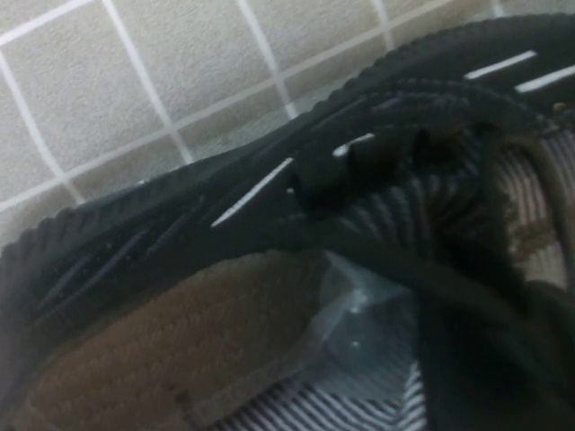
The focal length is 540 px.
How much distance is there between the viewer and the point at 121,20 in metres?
0.177

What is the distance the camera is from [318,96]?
0.611 feet

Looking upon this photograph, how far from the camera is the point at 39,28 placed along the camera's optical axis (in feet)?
0.576

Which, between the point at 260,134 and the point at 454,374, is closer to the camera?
the point at 454,374

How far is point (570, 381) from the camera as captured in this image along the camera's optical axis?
0.097 m

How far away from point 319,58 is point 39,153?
9.9 centimetres

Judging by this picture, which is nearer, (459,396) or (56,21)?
(459,396)

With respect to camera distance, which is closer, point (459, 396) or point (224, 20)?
point (459, 396)

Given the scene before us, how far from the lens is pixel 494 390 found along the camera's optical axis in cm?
8.3

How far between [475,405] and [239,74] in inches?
5.36

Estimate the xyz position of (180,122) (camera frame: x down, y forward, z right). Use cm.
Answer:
(-3.4, 18.4, -3.4)

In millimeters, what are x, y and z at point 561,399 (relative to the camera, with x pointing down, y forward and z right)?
(33, 100, 52)

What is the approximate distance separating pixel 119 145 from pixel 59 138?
1.9 cm

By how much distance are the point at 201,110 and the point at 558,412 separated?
0.135m

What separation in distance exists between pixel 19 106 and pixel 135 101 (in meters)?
0.037

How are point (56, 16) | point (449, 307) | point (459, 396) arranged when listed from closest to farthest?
1. point (459, 396)
2. point (449, 307)
3. point (56, 16)

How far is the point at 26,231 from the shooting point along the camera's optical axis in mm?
173

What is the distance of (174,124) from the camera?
18.4 cm

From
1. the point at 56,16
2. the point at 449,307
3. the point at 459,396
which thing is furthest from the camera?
the point at 56,16

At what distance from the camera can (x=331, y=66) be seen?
0.607ft

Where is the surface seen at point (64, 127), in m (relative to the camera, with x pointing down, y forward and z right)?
(-0.031, 0.181, -0.072)

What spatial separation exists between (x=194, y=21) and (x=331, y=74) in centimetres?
4.9

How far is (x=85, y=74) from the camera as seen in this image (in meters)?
0.179
